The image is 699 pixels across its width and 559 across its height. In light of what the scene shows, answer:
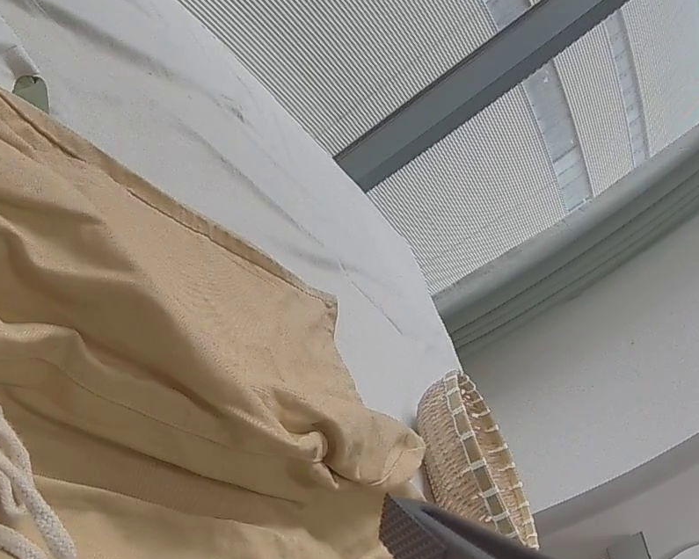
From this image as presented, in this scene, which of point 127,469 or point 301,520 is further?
point 301,520

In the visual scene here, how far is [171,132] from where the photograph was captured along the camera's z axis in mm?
416

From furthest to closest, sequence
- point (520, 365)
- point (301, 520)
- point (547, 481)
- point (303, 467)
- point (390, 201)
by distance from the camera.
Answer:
point (520, 365) > point (547, 481) > point (390, 201) > point (301, 520) > point (303, 467)

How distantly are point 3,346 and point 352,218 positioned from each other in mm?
903

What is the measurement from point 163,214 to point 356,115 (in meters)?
1.253

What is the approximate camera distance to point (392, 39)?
1.320m

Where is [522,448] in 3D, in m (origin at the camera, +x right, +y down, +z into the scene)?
(0.757, 0.683, 1.936)

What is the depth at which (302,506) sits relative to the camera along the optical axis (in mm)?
280

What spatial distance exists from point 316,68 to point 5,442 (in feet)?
4.467

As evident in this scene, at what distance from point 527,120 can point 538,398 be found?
110.3cm

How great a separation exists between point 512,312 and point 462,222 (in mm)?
458

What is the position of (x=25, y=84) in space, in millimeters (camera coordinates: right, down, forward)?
(-198, -132, 227)

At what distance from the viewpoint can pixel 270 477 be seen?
0.776ft

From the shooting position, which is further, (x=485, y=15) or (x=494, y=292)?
(x=494, y=292)

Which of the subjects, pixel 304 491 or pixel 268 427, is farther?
pixel 304 491

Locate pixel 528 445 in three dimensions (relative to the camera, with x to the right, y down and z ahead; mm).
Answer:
(781, 667, 1932)

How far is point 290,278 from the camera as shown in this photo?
1.532 feet

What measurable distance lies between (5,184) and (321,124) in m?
1.398

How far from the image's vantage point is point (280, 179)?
2.152 feet

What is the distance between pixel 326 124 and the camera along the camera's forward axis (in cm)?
145.4

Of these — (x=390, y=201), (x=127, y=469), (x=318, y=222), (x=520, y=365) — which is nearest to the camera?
(x=127, y=469)

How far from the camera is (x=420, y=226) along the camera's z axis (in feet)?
5.882

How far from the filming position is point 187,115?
47.3 cm
